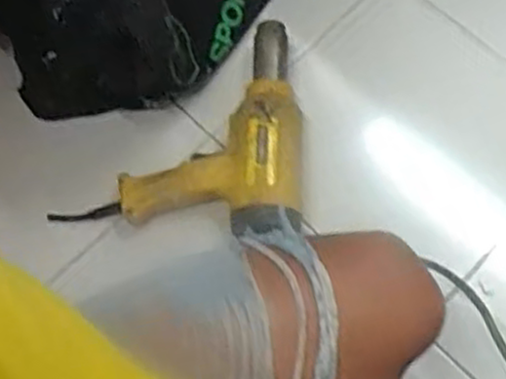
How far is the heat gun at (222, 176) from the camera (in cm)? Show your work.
Edge pixels: (46, 215), (301, 215)
Actual span ~ 27.4 cm
Apparent span = 301 - 46 = 255 px
Focal length ~ 750 px
Depth = focal length * actual span / apparent span = 750 * 27.4 / 255 = 80.6 cm
